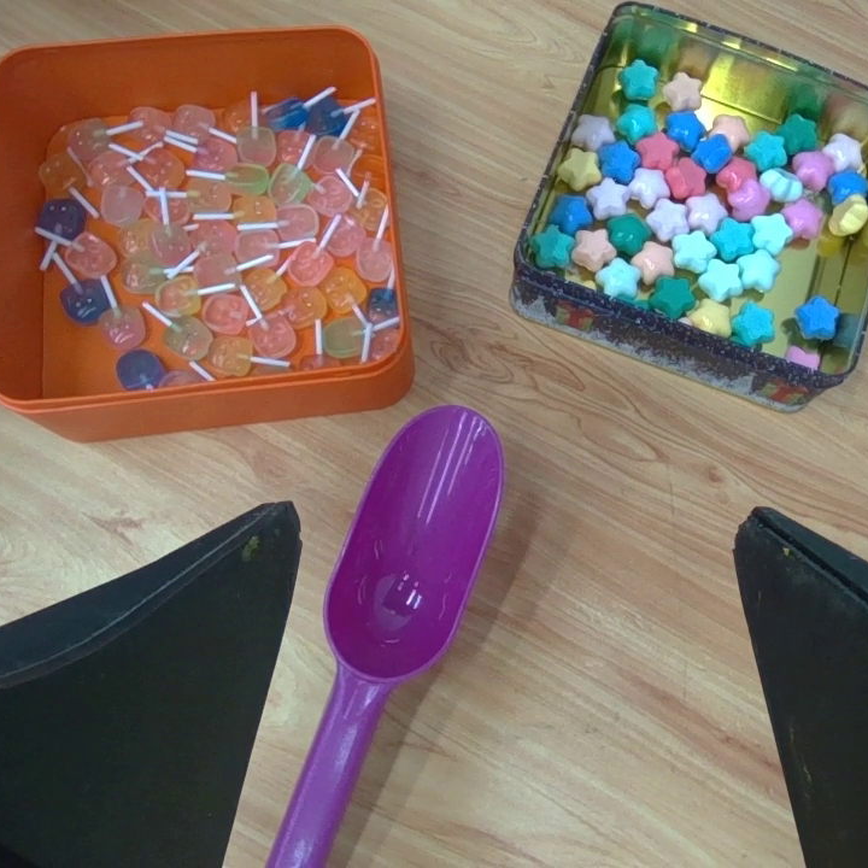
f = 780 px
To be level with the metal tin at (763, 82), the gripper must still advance 33.9 cm.
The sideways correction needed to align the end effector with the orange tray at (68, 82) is 22.8 cm left.
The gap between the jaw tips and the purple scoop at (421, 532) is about 20.5 cm.
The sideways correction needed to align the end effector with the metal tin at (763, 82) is 13.7 cm right.
